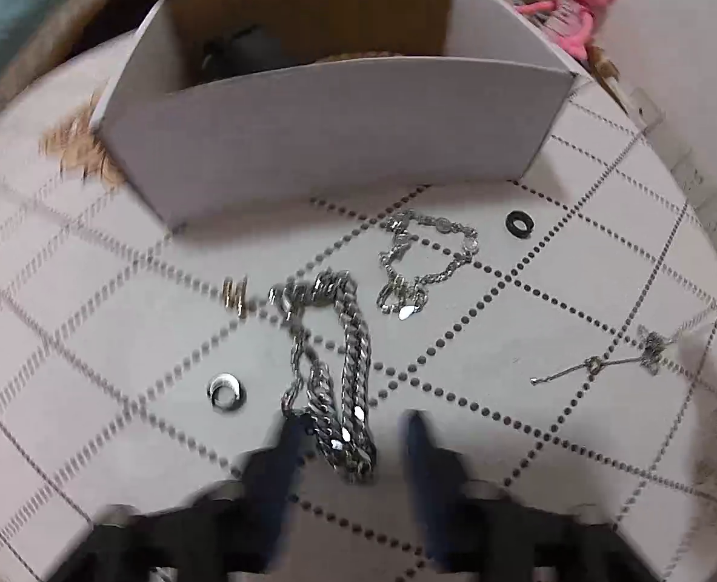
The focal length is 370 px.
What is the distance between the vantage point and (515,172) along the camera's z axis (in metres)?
0.16

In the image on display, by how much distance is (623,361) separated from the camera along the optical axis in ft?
0.46

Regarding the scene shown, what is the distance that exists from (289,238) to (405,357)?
7.0cm

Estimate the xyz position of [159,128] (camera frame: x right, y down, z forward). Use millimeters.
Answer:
(-62, -53, 97)

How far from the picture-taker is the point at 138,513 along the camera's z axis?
0.354 feet

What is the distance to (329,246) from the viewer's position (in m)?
0.16

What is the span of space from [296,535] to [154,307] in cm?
10.9

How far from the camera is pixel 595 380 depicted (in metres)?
0.14

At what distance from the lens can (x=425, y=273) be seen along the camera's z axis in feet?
0.50

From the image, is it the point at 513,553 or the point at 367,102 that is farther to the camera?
the point at 367,102

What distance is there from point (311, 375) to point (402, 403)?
0.115 ft

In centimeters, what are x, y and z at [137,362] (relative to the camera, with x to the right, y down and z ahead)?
(-9.2, 2.8, 13.4)

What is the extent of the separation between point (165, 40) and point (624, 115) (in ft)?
1.07

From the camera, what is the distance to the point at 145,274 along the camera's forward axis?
0.15 meters

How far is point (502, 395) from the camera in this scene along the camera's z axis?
0.13 meters

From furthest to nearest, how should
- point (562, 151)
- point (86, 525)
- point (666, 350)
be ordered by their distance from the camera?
point (562, 151) > point (666, 350) > point (86, 525)

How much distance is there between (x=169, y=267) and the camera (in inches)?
5.98

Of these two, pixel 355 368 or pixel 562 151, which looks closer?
pixel 355 368

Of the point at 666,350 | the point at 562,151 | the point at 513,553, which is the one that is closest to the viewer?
the point at 513,553

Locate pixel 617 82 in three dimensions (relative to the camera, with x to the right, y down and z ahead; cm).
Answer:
(52.6, -44.0, 53.2)

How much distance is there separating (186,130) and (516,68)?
0.360 feet

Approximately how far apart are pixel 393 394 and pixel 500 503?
0.211ft
